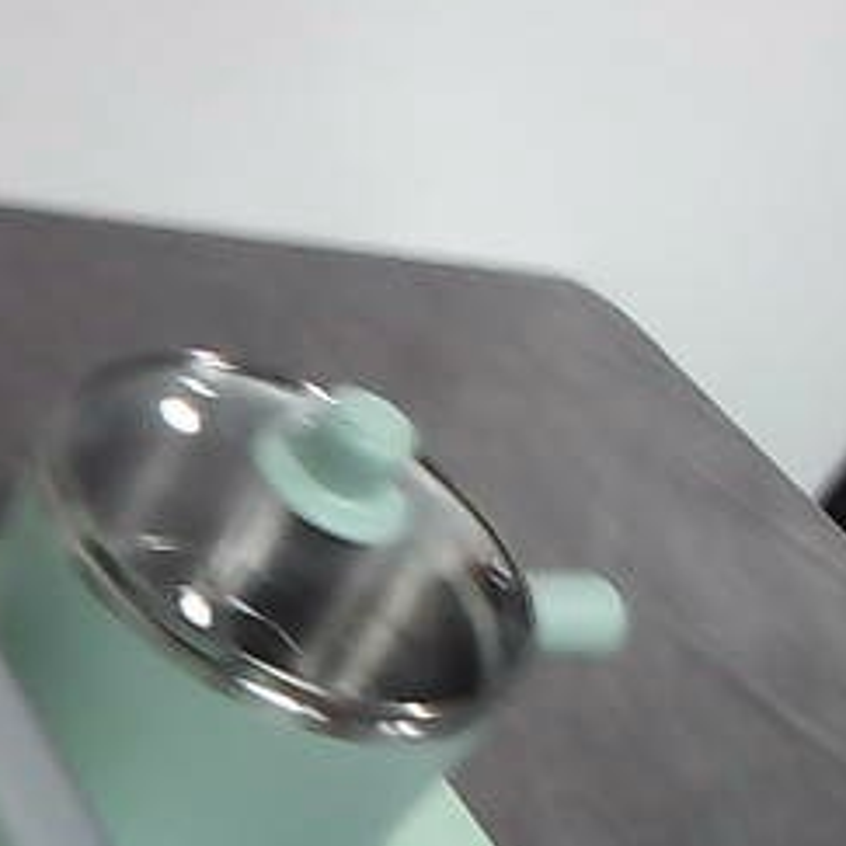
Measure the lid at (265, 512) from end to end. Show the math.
Physical size ≈ 15.1 cm
Endpoints: (97, 374), (489, 697)
Size in the image = √((489 − 97)² + (697 − 374)²) = 508 px
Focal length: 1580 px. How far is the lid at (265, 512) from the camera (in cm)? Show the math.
Distance from the camera = focal length × physical size ÷ size in the image = 1580 × 15.1 ÷ 508 = 47.0 cm
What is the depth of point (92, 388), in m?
0.47
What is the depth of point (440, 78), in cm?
97.4
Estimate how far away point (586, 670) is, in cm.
78.1
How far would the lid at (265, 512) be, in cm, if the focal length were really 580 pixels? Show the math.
Distance from the camera = focal length × physical size ÷ size in the image = 580 × 15.1 ÷ 508 = 17.2 cm
